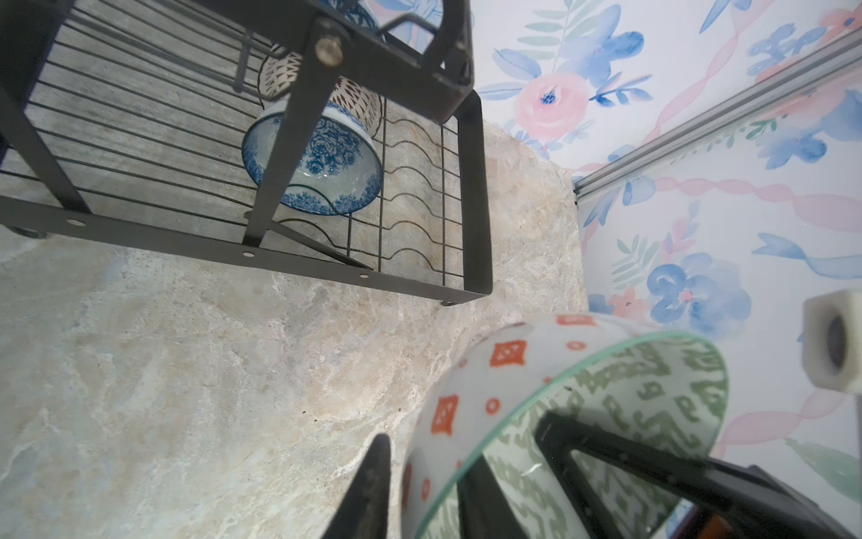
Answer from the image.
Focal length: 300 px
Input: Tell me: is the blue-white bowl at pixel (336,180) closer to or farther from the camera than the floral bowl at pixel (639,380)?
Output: farther
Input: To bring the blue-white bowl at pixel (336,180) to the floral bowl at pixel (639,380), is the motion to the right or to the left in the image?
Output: right
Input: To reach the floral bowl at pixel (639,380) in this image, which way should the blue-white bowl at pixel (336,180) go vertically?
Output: down
